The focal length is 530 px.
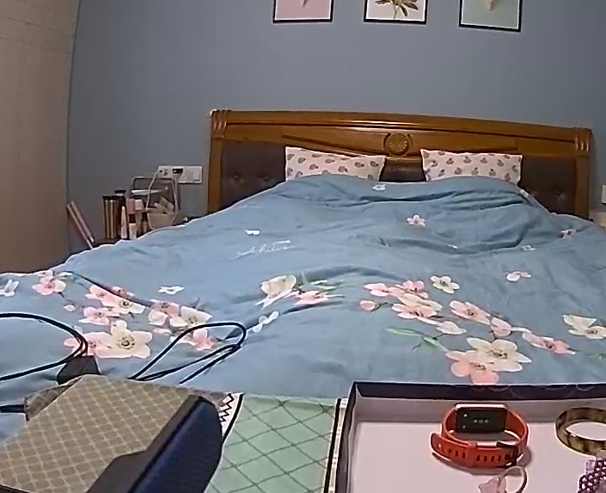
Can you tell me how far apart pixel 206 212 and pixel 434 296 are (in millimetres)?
1828

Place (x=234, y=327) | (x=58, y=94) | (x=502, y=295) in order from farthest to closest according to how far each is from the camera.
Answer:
1. (x=58, y=94)
2. (x=502, y=295)
3. (x=234, y=327)

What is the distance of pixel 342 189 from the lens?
2.110 m

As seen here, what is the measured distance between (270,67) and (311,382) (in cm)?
214.5

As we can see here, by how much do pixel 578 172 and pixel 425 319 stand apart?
5.934 feet

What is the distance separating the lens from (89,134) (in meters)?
2.760

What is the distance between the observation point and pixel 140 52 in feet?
8.601

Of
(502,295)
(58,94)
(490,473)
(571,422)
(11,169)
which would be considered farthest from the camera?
(58,94)

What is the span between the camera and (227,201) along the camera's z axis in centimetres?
251.6

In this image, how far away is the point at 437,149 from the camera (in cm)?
228.9

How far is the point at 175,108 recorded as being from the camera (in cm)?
262.4

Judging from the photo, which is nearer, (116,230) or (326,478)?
(326,478)

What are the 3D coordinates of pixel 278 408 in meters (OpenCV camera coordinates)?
(-0.025, 0.135, 0.435)

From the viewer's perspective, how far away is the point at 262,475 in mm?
341

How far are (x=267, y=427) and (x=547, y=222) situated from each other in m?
1.765

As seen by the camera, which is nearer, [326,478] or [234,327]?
[326,478]

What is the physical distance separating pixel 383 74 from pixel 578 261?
4.537 ft

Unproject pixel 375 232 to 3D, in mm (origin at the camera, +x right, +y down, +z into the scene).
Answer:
(205, -39, 1503)

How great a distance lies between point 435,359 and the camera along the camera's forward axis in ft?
2.125

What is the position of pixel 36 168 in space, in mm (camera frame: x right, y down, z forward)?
(-1444, -399, 2548)

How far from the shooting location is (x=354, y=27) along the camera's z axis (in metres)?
2.370

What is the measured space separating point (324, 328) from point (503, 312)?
1.319 ft
